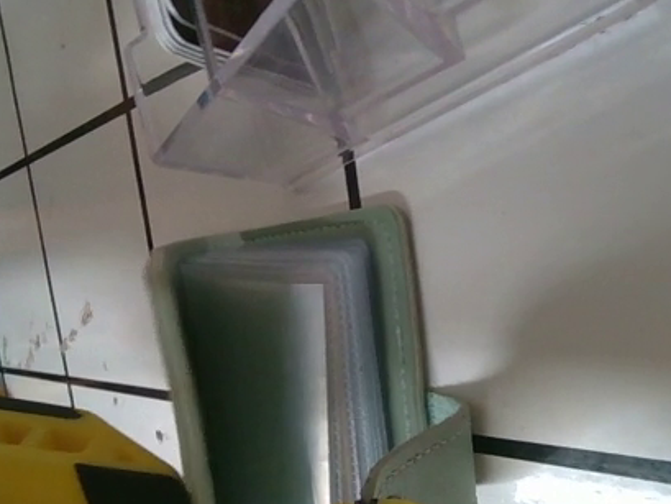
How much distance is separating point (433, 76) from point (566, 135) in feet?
0.102

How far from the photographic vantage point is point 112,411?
0.265 meters

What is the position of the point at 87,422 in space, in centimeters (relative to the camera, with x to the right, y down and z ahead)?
(-5.7, 4.0, 14.9)

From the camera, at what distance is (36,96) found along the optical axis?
0.908ft

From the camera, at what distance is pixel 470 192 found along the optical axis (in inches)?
5.00

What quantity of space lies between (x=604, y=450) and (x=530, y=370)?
1.9cm

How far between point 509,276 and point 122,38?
15.9cm

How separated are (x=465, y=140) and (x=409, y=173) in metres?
0.015

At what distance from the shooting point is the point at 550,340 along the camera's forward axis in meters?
0.118

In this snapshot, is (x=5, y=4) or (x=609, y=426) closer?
(x=609, y=426)

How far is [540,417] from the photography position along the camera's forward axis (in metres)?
0.121

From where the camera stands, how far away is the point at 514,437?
0.126 m

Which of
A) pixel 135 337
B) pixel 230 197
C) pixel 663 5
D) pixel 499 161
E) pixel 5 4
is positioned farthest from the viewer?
pixel 5 4

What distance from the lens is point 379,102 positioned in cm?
13.5

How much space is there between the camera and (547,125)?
0.114m

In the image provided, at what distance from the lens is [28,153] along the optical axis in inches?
11.49

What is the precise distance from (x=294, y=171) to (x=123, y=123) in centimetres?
9.7

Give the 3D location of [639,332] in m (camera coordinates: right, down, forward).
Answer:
(0.051, 0.013, 0.105)

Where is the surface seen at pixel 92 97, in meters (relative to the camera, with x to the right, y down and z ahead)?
(-0.087, -0.055, 0.240)

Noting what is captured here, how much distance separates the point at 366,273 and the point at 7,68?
0.771 ft

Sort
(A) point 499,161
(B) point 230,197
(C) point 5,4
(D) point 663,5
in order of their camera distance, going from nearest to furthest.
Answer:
(D) point 663,5 → (A) point 499,161 → (B) point 230,197 → (C) point 5,4

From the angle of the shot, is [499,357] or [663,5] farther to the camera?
[499,357]

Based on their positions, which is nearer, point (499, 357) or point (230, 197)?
point (499, 357)
